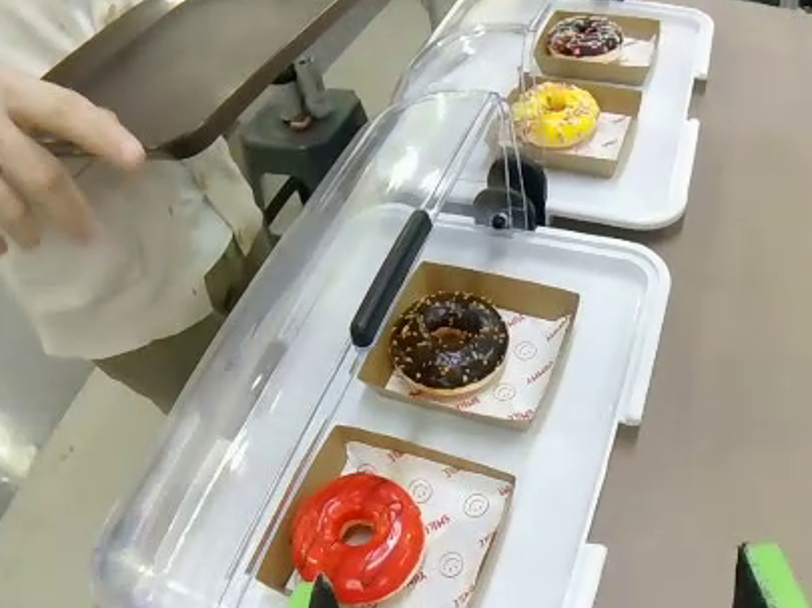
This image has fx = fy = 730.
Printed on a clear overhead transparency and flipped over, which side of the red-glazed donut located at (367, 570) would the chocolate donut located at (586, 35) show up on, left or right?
Left
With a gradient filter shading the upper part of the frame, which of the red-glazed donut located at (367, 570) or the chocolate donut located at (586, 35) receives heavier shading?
The chocolate donut
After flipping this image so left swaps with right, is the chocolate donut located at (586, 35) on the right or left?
Left
